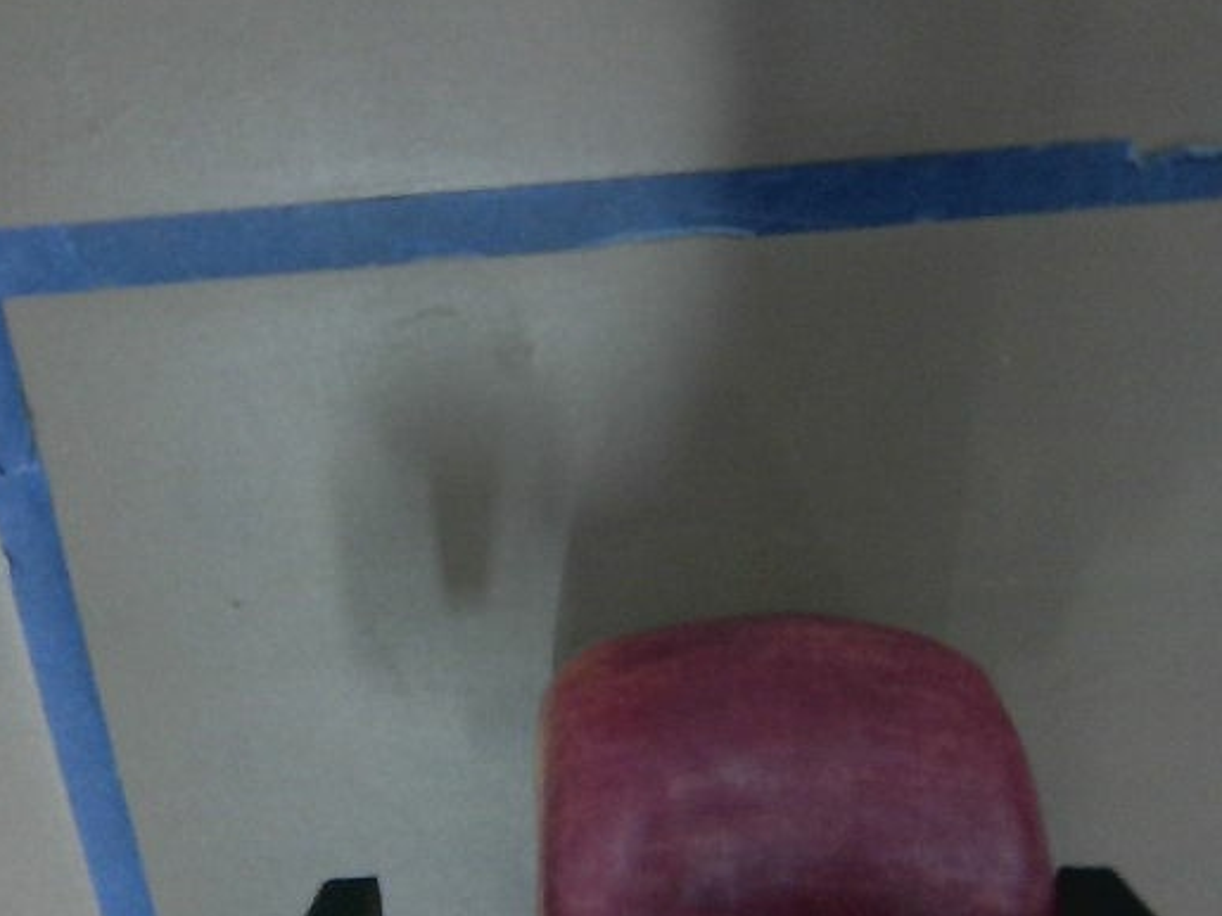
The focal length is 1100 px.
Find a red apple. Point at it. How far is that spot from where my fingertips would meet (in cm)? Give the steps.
Where the fingertips would meet: at (711, 897), depth ≈ 16.0 cm
Red apple: at (796, 872), depth ≈ 12.8 cm
Ahead = object depth − fingertip depth = 12.8 − 16.0 = -3.2 cm
Right of the fingertips ≈ 0.7 cm
Down from the fingertips ≈ -1.5 cm
Straight-line distance = √(ahead² + right² + down²) = √((-3.2)² + 0.7² + (-1.5)²) = 3.6 cm
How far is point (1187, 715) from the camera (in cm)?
19.3
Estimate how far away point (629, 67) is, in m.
0.156
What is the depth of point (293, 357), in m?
0.168
